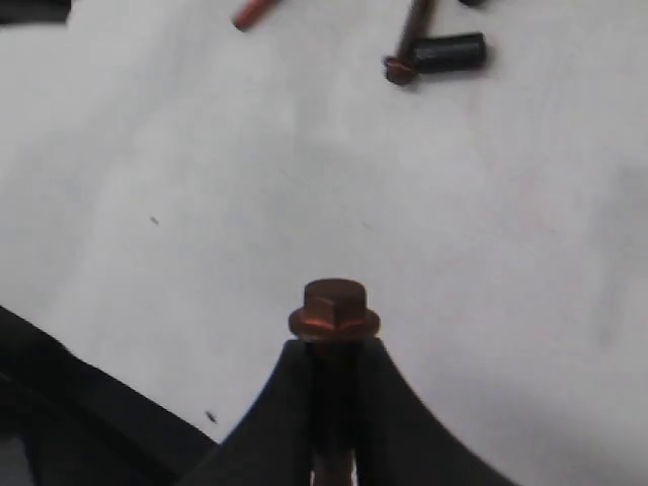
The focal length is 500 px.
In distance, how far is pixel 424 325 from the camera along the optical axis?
272mm

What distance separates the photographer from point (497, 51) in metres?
0.264

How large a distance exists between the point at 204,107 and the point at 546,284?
0.811 ft

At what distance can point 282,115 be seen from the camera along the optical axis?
0.320m

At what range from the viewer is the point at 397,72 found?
0.894 feet

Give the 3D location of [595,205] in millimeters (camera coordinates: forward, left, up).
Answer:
(239, -127, 9)

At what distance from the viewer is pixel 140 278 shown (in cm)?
36.9

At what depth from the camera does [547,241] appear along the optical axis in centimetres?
24.7

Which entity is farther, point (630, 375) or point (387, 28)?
point (387, 28)

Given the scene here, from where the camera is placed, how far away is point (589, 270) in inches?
9.38

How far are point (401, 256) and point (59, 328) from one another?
29.7 centimetres

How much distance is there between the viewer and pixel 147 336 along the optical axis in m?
0.363

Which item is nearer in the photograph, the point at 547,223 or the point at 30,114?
the point at 547,223

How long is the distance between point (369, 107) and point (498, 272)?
0.392 ft

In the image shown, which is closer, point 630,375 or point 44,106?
point 630,375

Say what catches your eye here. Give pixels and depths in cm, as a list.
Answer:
- distant bolt (403, 51): 27.3 cm
- gripped bolt (334, 311): 9.8 cm

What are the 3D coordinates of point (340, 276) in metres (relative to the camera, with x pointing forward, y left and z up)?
(0.296, -0.007, -0.032)

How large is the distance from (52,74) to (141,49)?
0.104 m
